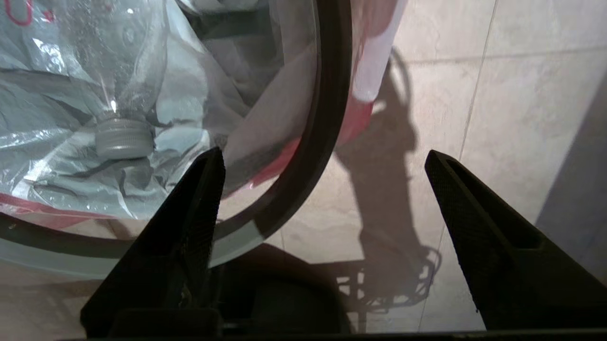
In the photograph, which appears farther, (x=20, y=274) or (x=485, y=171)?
(x=20, y=274)

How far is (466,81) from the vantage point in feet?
1.394

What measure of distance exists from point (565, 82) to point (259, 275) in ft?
2.004

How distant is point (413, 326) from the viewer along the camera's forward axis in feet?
2.521

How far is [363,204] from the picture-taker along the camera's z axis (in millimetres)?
545

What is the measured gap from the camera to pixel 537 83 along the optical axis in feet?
1.405

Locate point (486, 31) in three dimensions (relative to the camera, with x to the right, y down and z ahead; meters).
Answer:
(0.233, -0.180, 0.388)

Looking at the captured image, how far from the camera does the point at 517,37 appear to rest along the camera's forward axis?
15.46 inches

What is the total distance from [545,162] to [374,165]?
0.943 ft

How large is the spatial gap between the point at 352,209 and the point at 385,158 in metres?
0.114

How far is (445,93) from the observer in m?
0.434

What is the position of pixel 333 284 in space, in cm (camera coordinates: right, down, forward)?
(6.2, 24.8, 66.7)

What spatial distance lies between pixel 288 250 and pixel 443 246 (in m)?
0.310

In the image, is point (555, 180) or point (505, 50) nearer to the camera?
point (505, 50)

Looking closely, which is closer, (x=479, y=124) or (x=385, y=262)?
(x=479, y=124)

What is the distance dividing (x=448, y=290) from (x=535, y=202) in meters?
0.268

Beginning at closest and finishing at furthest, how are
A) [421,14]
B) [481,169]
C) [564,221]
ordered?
[421,14], [481,169], [564,221]

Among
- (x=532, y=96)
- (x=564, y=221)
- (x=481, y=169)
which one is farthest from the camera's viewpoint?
(x=564, y=221)

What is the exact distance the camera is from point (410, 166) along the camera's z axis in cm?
50.2

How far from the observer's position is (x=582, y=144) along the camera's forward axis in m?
0.487

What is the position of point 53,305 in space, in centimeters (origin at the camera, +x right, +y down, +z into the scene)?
(-56.8, 30.4, 68.5)

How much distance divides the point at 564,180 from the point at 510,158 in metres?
0.122

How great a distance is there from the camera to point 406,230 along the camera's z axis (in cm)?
58.1
